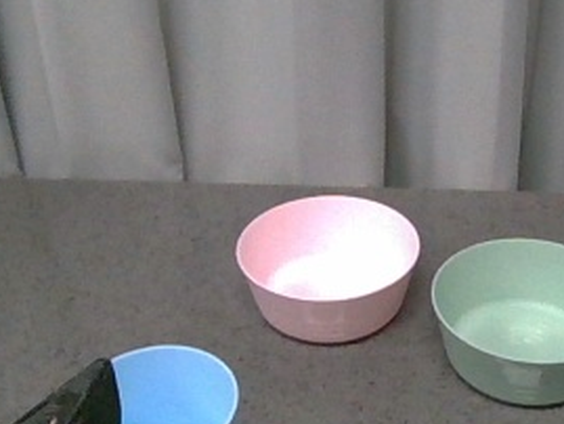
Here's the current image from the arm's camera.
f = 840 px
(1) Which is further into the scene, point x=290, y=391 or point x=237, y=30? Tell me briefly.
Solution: As for point x=290, y=391 and point x=237, y=30, the farther away is point x=237, y=30.
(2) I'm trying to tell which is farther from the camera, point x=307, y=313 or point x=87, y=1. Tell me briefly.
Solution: Measured from the camera, the farther of point x=307, y=313 and point x=87, y=1 is point x=87, y=1.
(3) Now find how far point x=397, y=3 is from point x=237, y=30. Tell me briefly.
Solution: The straight-line distance between point x=237, y=30 and point x=397, y=3 is 125mm.
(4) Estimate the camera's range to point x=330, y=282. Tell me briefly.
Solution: The range from the camera to point x=330, y=282 is 585mm.
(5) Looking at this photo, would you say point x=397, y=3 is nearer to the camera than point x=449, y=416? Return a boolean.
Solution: false
